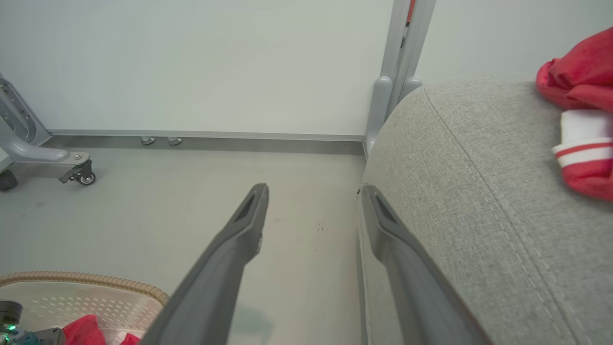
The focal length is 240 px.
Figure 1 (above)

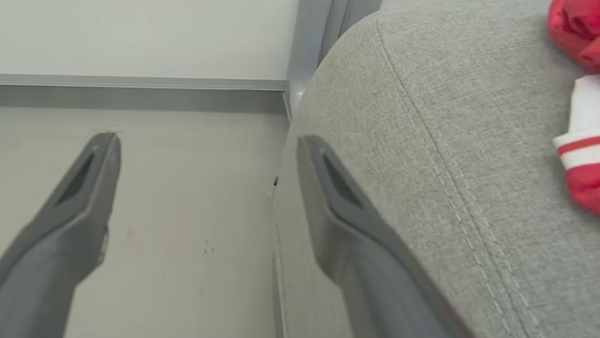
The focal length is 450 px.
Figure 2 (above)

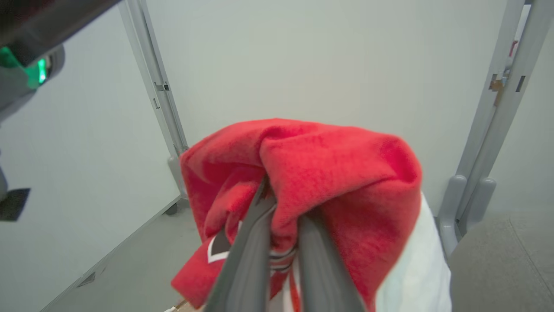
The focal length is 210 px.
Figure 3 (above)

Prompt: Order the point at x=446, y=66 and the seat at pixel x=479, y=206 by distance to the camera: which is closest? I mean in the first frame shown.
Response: The seat at pixel x=479, y=206

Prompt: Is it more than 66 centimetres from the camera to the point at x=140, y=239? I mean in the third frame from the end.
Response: No

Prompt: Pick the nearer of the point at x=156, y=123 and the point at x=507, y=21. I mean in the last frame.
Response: The point at x=507, y=21

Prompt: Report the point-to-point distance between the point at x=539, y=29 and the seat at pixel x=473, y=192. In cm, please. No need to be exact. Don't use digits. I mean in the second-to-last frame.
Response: Thirteen centimetres

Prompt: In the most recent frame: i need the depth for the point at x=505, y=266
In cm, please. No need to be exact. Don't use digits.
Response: Twenty-six centimetres

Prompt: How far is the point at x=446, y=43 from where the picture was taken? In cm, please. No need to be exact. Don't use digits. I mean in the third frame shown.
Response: Forty-four centimetres

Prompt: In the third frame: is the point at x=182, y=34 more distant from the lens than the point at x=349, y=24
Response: Yes

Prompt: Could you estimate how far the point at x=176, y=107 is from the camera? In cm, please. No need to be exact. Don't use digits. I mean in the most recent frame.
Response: Eighty centimetres

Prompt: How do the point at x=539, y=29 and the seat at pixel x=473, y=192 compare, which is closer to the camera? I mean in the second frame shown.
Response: The seat at pixel x=473, y=192

